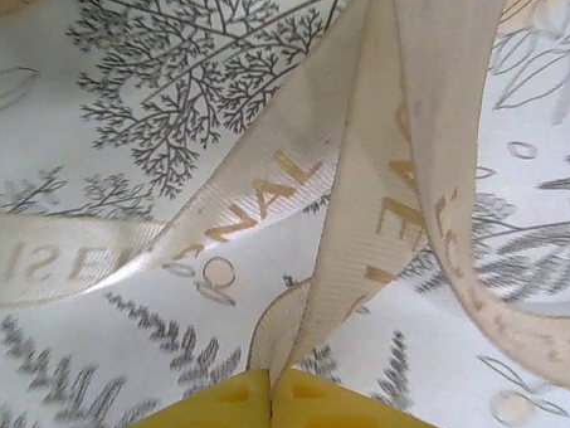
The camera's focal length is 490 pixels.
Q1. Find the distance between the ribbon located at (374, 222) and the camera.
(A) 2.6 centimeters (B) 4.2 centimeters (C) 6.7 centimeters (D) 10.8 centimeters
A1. (D)

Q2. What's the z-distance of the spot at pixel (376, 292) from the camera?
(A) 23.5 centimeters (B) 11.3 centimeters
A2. (B)

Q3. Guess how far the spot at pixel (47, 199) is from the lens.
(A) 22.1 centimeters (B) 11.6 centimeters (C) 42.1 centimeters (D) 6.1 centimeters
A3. (B)

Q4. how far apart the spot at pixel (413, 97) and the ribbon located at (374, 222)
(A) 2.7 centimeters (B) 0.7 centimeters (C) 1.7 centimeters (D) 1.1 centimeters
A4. (A)

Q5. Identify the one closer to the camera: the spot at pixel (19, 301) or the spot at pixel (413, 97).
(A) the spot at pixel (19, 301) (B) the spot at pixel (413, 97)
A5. (B)

